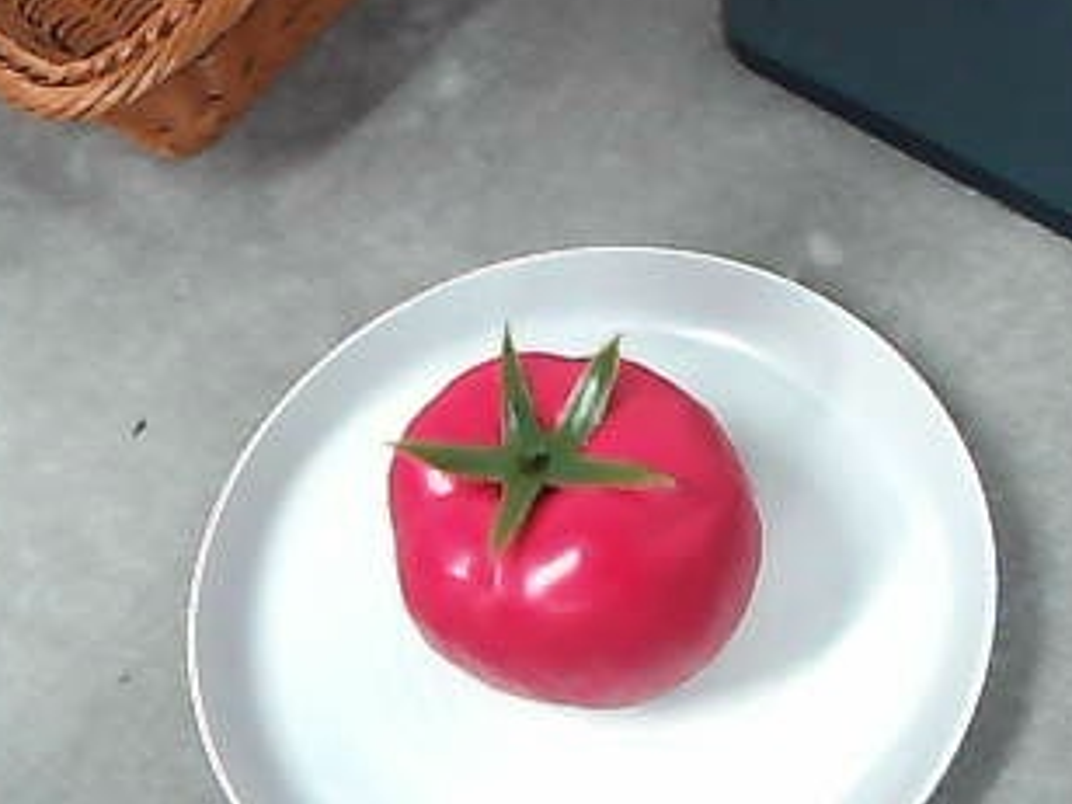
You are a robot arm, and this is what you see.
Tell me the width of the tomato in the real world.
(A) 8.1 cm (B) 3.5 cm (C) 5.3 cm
A

